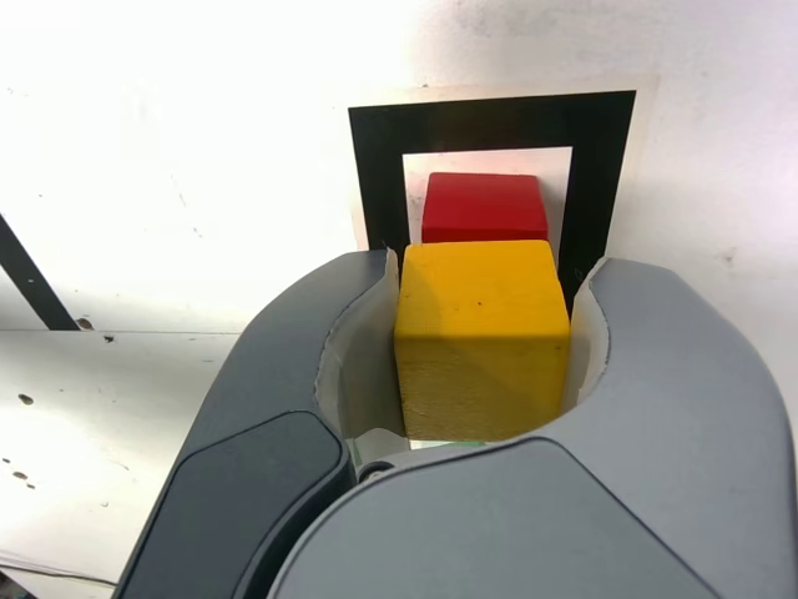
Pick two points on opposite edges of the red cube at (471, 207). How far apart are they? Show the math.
True size ≈ 4.0 cm
Endpoints: (424, 207), (544, 207)
Size in the image = 544 − 424 = 120 px
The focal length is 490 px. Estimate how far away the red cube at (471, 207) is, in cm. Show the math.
Depth = focal length × true size / size in the image = 490 × 4.0 / 120 = 16.3 cm
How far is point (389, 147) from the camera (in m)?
0.182
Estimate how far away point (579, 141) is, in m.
0.172
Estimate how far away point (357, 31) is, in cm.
15.8
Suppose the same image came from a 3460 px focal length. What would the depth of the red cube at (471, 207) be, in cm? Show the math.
Depth = focal length × true size / size in the image = 3460 × 4.0 / 120 = 115.3 cm
